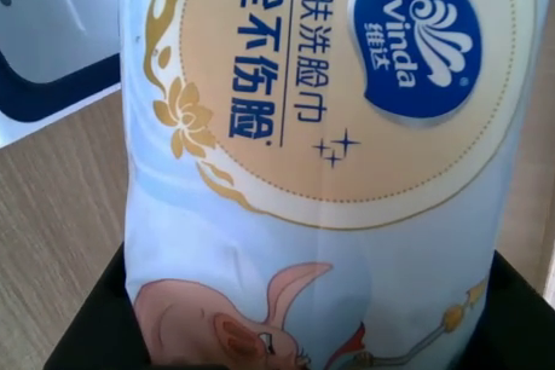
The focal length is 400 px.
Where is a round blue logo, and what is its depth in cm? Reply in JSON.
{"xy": [417, 27], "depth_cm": 6.2}
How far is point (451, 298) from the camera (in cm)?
7.1
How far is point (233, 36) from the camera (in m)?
0.062
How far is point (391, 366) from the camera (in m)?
0.073
